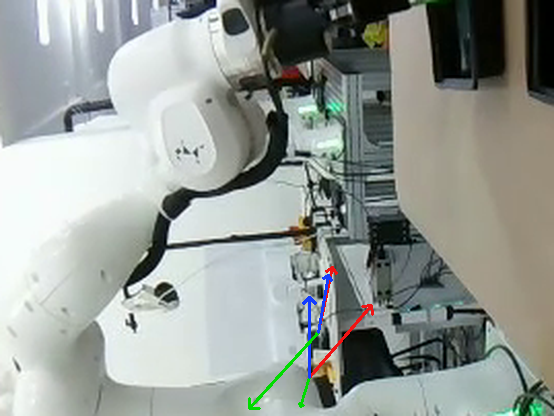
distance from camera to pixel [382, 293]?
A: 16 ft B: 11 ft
B
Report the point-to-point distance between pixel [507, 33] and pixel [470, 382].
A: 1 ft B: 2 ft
B
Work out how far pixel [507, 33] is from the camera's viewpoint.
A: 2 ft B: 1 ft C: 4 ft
A
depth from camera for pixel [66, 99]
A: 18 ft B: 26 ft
A
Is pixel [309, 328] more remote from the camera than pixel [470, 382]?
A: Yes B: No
A
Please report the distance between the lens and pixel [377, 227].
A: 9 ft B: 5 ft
A
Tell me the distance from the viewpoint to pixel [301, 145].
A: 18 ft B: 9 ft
B
